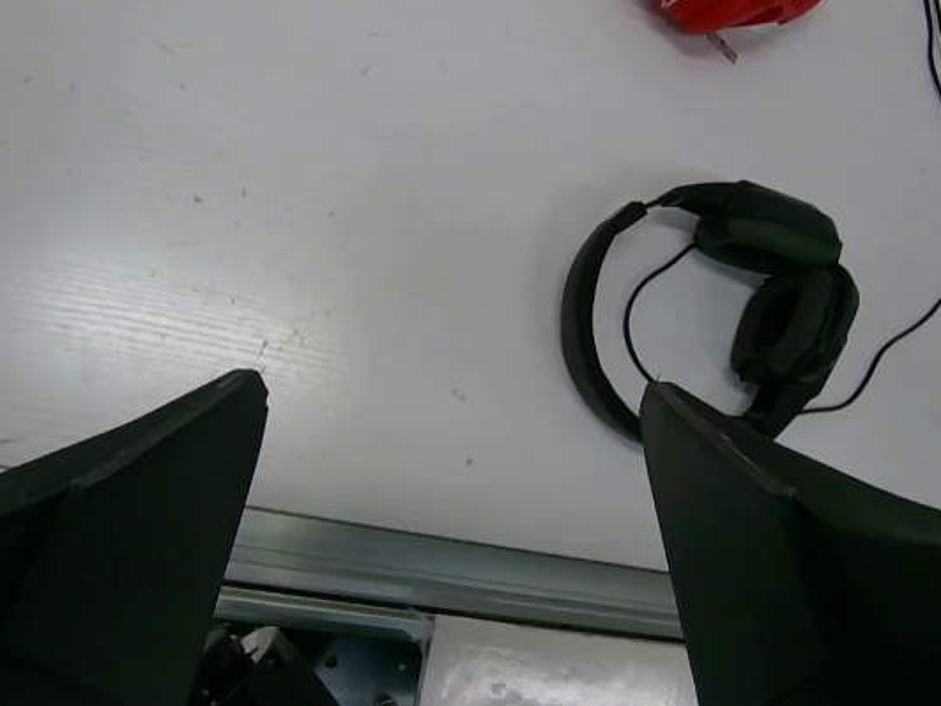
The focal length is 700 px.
**Find the headset. Give the pixel, then the depth in cm.**
x=793, y=324, 43.2 centimeters

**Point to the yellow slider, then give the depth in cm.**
No yellow slider visible.

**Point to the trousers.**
Not in frame.

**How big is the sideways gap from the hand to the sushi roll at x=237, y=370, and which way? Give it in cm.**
Not found.

